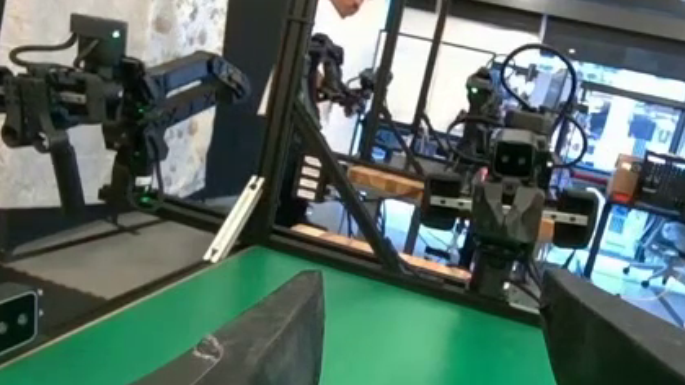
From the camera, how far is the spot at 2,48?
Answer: Somewhere near 2.524 m.
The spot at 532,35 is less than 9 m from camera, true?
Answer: Yes.
